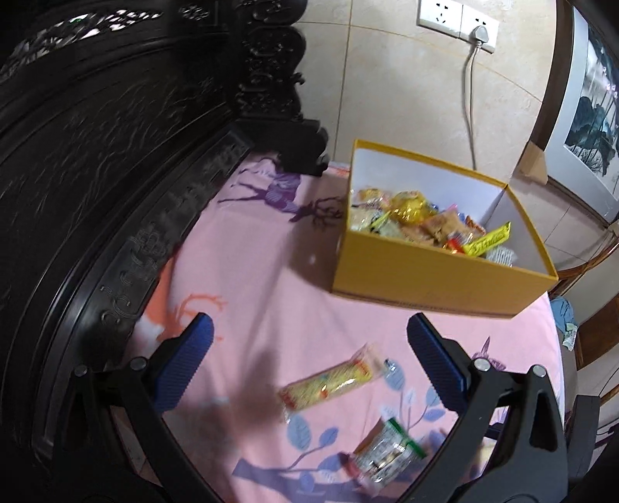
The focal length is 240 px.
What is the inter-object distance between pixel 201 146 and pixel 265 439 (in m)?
0.42

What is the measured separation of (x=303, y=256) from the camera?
34.7 cm

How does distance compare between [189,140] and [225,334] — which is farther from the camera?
[189,140]

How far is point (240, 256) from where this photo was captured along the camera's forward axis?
1.117 ft

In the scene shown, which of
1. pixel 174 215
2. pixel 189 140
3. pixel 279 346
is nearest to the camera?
pixel 279 346

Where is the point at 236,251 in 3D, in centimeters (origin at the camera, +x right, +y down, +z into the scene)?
(-10.9, 0.8, 34.6)

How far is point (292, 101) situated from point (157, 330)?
43.7 centimetres

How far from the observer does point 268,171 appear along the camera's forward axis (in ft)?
1.61

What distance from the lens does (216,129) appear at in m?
0.38

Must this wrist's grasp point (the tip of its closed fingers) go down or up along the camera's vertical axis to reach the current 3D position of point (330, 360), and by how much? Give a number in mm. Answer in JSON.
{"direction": "down", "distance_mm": 97}

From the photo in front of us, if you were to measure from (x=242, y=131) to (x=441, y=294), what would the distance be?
46.1 centimetres

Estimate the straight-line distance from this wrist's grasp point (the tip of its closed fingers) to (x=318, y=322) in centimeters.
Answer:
16.3

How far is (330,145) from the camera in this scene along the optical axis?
52.4 cm

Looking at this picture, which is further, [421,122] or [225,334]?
[421,122]

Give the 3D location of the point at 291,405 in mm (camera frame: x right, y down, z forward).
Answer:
(-18, 160, 201)

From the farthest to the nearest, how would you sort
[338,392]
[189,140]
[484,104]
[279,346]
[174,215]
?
[484,104] > [189,140] > [174,215] > [279,346] > [338,392]

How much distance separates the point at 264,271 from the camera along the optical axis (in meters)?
0.33

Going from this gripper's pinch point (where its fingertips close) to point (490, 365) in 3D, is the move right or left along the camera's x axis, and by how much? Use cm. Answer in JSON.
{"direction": "right", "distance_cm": 6.6}

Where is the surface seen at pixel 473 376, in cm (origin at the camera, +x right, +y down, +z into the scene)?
(5.8, 4.6, 5.9)

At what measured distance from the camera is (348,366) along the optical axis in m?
0.23

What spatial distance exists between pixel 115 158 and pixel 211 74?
23.6cm

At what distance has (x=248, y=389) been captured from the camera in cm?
22.1

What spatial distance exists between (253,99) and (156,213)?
29.1cm

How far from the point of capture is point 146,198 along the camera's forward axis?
24.7cm

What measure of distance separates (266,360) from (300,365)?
0.04 metres

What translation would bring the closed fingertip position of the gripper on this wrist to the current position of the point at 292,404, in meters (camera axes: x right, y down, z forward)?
(-0.017, 0.124, 0.070)

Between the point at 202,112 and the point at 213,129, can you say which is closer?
the point at 202,112
